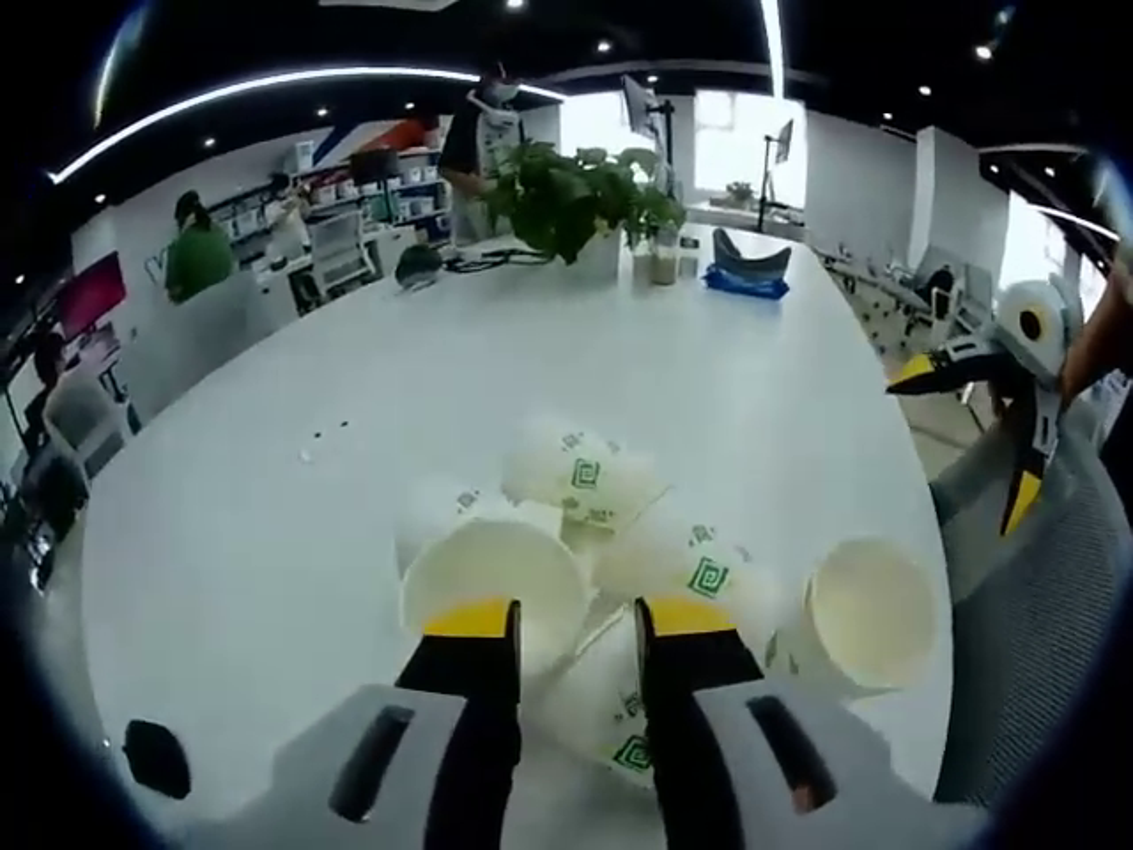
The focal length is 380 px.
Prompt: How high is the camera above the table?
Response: Approx. 0.214 meters

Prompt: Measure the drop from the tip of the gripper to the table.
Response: Approx. 0.098 meters

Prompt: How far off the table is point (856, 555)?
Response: Approx. 0.082 meters

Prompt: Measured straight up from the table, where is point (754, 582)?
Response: Approx. 0.057 meters

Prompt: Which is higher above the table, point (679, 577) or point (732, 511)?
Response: Point (679, 577)

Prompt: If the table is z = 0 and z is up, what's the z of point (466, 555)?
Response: Approx. 0.101 meters

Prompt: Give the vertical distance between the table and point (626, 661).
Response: Approx. 0.068 meters

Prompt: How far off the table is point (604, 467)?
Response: Approx. 0.058 meters

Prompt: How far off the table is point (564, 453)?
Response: Approx. 0.064 meters

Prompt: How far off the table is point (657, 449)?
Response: Approx. 0.000 meters

